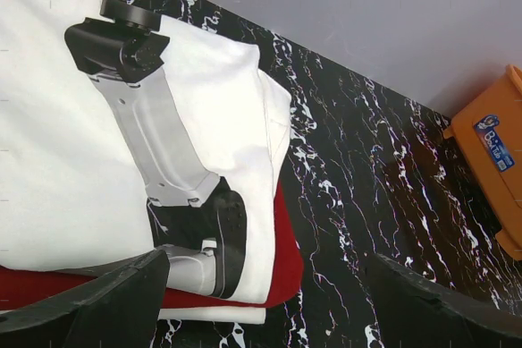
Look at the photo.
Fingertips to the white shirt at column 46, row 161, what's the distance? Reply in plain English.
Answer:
The white shirt at column 46, row 161 is 4.8 inches away.
